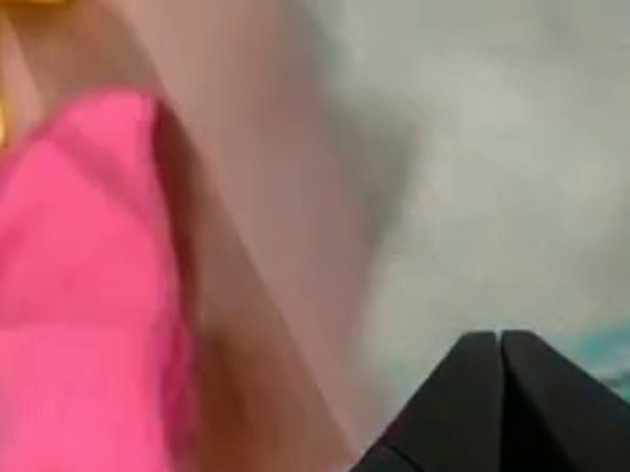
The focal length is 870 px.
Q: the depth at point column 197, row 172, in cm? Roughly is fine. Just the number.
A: 27
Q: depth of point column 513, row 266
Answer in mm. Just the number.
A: 213
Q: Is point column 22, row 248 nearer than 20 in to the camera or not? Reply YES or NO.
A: YES
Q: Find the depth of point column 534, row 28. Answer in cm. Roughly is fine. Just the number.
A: 22
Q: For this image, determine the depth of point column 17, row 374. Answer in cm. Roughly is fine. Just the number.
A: 24
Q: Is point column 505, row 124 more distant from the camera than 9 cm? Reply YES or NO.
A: YES
